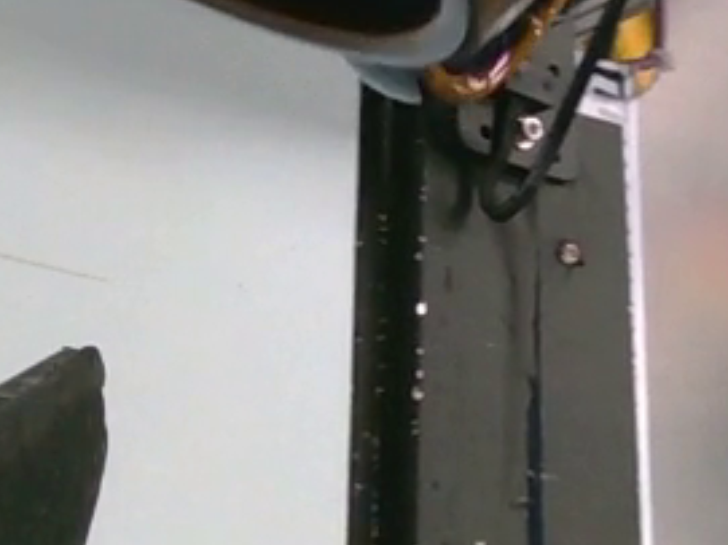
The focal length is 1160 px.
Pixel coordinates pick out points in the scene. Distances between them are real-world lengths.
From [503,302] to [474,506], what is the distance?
0.081 m

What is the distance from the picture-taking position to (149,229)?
37.9cm

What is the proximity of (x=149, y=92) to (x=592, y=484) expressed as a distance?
0.233 meters

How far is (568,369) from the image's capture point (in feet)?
1.551

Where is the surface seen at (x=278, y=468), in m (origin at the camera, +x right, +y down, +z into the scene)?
(-0.028, 0.065, 0.391)

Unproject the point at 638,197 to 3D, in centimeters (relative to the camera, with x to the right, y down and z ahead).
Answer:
(12.7, -3.5, 52.7)

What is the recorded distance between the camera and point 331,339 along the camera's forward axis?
414 millimetres

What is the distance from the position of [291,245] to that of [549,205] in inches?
5.07

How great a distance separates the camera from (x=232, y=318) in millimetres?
392

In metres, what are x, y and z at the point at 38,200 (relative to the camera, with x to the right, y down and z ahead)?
(-0.098, -0.022, 0.359)

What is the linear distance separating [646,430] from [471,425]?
102 millimetres

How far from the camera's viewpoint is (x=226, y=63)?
0.409 meters

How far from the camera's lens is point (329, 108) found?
43.3 cm

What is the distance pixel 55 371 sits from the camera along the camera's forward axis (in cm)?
13.6

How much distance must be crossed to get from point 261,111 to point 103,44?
0.201ft

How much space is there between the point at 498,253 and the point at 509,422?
6.7cm

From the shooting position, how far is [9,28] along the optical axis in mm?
363

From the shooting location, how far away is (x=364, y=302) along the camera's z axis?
1.412 ft
